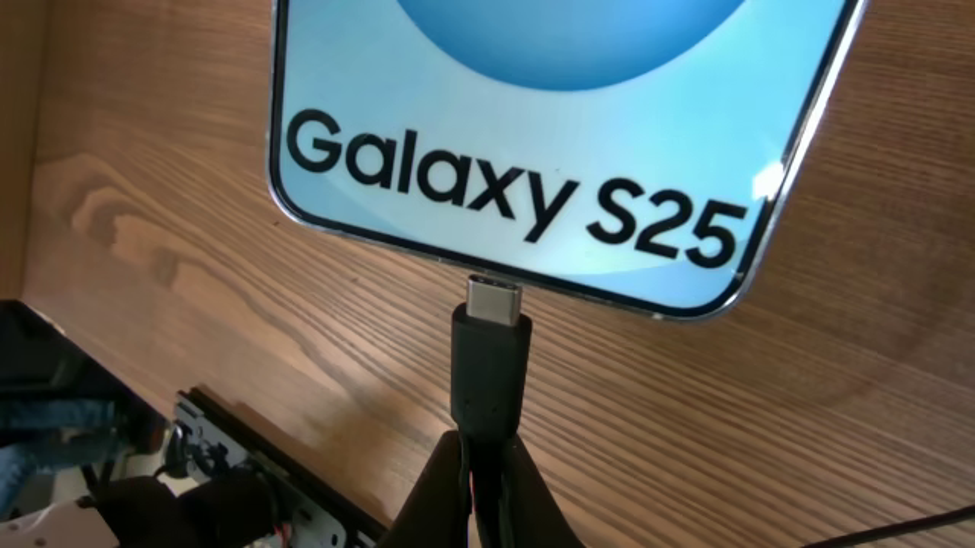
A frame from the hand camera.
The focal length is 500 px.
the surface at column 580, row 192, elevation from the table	25 centimeters
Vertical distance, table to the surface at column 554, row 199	25 centimeters
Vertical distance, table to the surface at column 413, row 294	0 centimeters
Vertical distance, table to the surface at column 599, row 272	25 centimeters
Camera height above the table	31 centimeters
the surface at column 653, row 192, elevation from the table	25 centimeters
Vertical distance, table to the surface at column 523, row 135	26 centimeters
